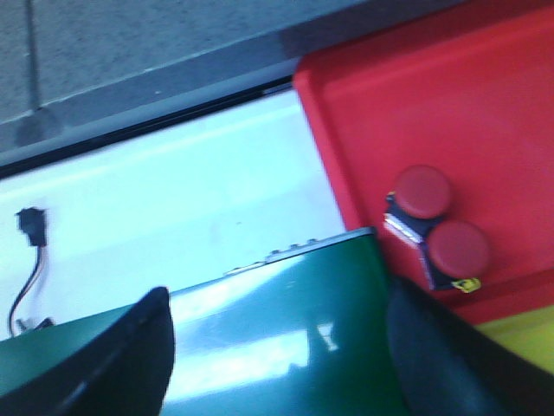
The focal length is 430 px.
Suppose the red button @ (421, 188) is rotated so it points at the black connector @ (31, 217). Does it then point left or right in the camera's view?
Left.
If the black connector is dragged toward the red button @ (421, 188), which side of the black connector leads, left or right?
Right.
